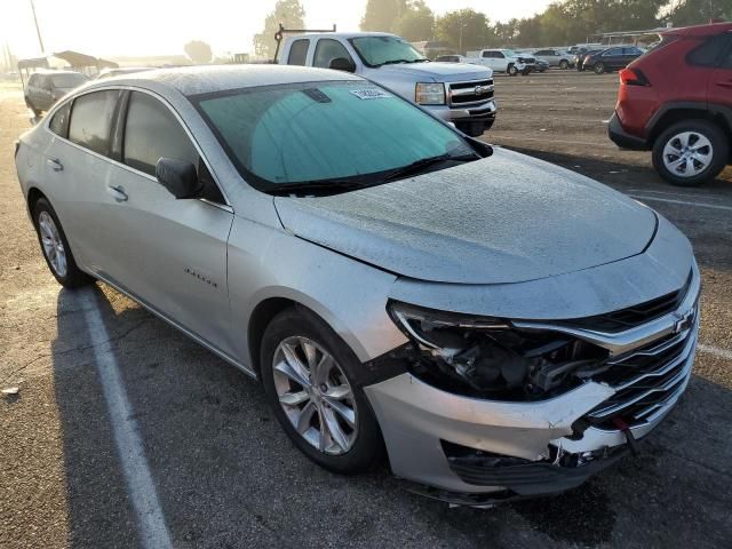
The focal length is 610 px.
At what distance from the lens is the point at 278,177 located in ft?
9.71

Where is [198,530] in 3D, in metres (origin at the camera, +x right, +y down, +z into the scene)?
(-0.69, 1.05, 2.49)

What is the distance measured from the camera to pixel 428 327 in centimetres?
217

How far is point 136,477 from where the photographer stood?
2.83 metres

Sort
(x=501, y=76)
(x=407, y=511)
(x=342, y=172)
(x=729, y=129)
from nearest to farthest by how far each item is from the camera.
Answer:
(x=407, y=511) < (x=342, y=172) < (x=729, y=129) < (x=501, y=76)

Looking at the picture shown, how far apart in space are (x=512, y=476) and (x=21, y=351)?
349 cm

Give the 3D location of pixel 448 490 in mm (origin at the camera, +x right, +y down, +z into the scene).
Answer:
(309, 805, 2262)

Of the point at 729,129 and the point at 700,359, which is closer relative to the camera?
the point at 700,359

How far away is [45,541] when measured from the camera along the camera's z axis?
248cm

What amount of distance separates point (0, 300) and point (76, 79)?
69.0 ft

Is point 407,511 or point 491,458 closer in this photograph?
point 491,458

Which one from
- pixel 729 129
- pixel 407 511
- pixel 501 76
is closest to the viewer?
pixel 407 511

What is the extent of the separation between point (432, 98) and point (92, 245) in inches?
244

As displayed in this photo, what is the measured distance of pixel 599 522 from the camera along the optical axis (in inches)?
94.0

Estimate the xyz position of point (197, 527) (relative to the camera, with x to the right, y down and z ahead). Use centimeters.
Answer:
(-70, 105, 251)

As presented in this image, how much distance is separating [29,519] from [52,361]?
155 cm

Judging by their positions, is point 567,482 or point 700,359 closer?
point 567,482

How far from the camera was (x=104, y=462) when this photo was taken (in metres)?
2.94

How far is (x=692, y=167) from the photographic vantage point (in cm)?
734

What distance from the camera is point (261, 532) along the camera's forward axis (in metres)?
2.46

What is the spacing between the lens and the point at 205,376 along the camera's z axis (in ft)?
12.0

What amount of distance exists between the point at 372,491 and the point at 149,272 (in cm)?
185

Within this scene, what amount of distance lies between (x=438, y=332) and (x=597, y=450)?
70cm
